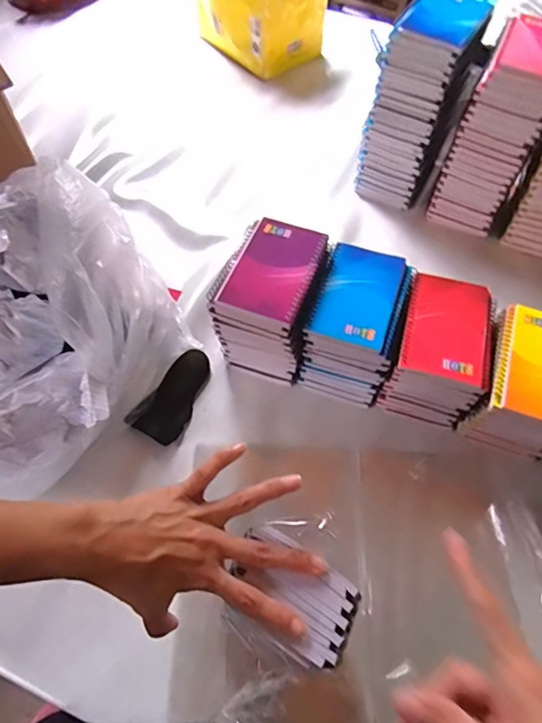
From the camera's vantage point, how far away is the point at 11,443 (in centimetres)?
46.0

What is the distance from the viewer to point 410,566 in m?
0.482

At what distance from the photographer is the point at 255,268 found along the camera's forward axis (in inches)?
19.50

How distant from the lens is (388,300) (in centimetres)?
50.9

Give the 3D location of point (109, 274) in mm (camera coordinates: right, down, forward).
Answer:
(-177, -96, 526)

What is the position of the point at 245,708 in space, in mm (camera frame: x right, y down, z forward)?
(-22, 304, 420)

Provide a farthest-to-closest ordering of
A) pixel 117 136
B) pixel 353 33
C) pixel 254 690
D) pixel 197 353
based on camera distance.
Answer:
pixel 353 33 → pixel 117 136 → pixel 197 353 → pixel 254 690

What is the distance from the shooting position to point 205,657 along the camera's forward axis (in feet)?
1.440

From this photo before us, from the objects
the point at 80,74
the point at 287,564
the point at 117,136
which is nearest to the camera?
the point at 287,564

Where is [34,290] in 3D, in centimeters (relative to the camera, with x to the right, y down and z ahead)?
(-25.8, -7.8, 52.3)

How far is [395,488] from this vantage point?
0.510 meters

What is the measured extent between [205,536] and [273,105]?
0.772 metres

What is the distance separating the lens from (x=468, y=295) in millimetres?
524

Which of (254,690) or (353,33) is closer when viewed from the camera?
(254,690)

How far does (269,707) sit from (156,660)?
0.352 ft

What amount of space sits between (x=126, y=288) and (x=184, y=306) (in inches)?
4.28

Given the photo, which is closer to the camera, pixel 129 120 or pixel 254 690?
pixel 254 690

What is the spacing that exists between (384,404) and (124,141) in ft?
1.934

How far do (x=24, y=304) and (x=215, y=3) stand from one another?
66.7 cm

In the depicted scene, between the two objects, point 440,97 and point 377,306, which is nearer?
point 377,306

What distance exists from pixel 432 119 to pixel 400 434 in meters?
0.407

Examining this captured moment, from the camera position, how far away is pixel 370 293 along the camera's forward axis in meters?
0.512

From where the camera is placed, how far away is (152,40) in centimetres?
93.5
